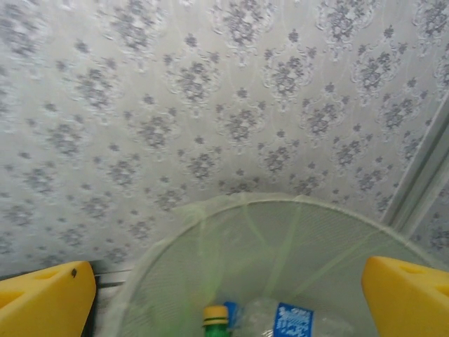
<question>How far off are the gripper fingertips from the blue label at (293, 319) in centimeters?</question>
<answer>27.3 centimeters.</answer>
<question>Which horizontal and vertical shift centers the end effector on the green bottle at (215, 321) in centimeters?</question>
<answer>Left by 1.2 centimeters and down by 22.6 centimeters.</answer>
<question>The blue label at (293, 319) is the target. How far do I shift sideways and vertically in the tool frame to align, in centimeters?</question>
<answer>Right by 7.8 centimeters and down by 22.0 centimeters.</answer>
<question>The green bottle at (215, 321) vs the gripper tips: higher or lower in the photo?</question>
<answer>Lower.</answer>
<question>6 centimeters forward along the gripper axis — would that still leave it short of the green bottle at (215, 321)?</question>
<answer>Yes.</answer>
